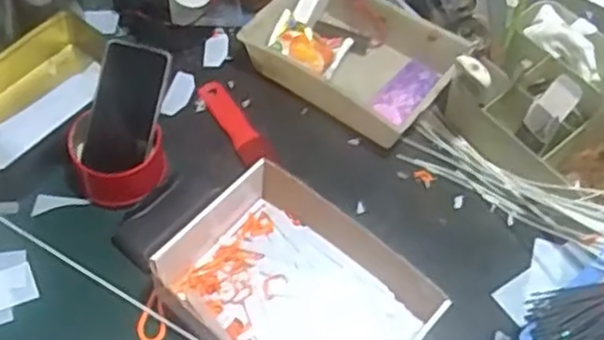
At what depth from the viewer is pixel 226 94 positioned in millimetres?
939

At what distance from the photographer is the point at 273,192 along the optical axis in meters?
0.78

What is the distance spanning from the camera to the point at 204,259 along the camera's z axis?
0.79 metres

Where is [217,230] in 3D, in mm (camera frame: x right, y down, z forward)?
(-95, 67, 808)

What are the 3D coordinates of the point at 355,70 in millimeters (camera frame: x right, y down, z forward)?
(69, -131, 962)

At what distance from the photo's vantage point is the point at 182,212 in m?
0.81

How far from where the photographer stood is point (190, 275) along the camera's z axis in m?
0.78

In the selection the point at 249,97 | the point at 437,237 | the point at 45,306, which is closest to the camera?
the point at 45,306

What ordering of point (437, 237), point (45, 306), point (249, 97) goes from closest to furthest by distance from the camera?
point (45, 306), point (437, 237), point (249, 97)

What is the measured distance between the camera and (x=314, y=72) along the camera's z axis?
3.036ft

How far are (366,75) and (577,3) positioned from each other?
324 millimetres

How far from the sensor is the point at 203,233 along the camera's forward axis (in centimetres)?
80.0

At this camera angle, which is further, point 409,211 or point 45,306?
point 409,211

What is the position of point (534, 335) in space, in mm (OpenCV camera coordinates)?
(211, 150, 693)

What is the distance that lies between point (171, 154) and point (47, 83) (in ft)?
0.66

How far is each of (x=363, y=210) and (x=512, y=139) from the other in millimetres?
189

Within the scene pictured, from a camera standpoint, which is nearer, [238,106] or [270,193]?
[270,193]

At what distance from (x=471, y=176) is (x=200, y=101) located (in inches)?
13.61

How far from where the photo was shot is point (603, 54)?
0.87 meters

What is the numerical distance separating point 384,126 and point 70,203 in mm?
391

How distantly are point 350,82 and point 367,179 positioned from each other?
0.14 m

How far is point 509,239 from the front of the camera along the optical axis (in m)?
0.85
